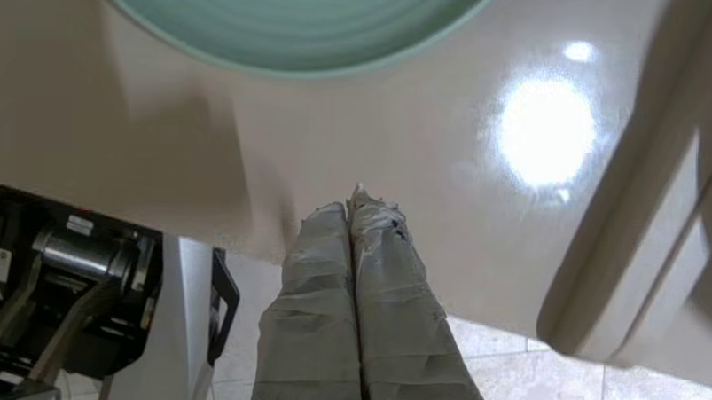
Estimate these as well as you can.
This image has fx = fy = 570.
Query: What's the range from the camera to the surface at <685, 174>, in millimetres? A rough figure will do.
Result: 238 mm
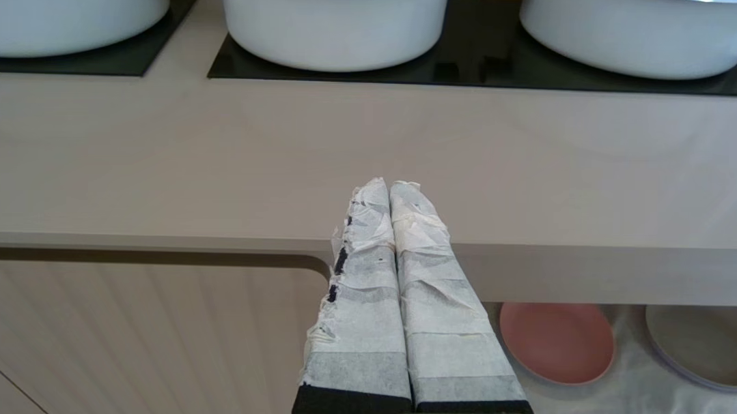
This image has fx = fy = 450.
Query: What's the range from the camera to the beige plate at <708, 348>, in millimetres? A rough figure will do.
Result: 777 mm
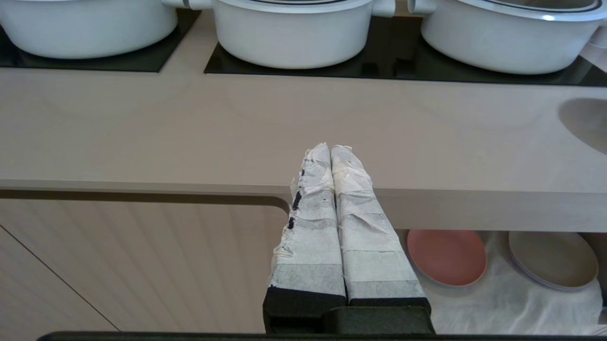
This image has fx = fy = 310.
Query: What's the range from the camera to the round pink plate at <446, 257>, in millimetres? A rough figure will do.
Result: 780 mm
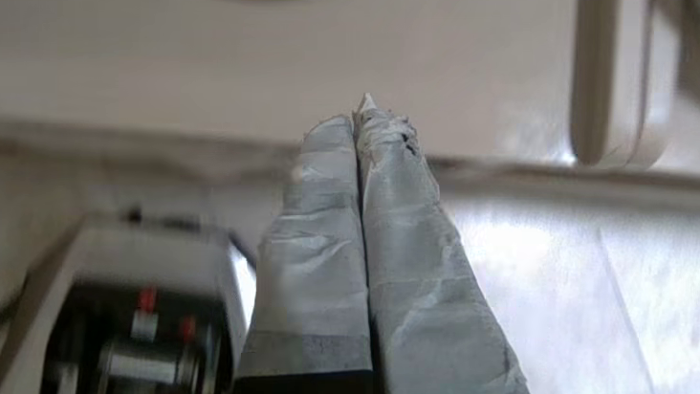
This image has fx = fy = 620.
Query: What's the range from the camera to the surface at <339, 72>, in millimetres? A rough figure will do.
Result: 345 mm
